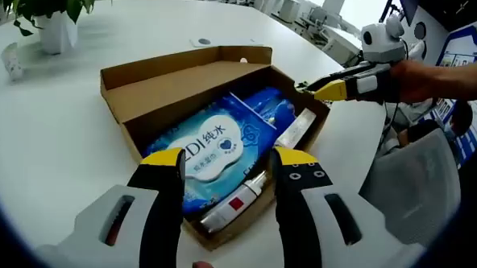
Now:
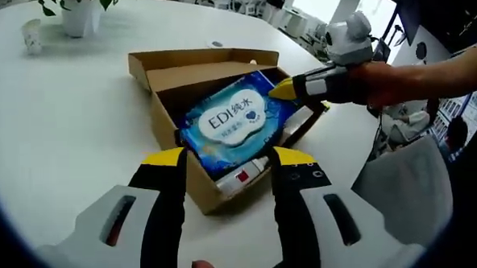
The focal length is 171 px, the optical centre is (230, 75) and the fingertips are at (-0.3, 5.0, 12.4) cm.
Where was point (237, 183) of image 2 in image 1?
[229, 212]
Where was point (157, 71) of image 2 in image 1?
[130, 86]
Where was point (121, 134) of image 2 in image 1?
[97, 157]
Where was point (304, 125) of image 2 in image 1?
[310, 128]
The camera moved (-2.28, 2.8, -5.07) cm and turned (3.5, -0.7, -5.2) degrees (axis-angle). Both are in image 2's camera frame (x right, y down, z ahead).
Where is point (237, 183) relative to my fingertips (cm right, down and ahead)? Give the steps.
In image 1: (229, 212)
Lens distortion: too large to triangulate
Depth by eye ~ 19.4 cm
Right of the camera ~ 1.0 cm
Down from the camera ~ 14.4 cm
From the fingertips = (right, down, depth) - fingertips = (1.0, 14.4, 19.4) - (-0.3, 5.0, 12.4) = (1.3, 9.4, 7.0) cm
Between the fingers? no
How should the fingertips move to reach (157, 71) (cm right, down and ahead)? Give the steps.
In image 1: (130, 86)
Lens distortion: too large to triangulate
Depth by eye ~ 32.9 cm
Right of the camera ~ -14.9 cm
Down from the camera ~ -0.9 cm
From the fingertips = (right, down, depth) - fingertips = (-14.9, -0.9, 32.9) - (-0.3, 5.0, 12.4) = (-14.6, -5.9, 20.5) cm
Between the fingers? no
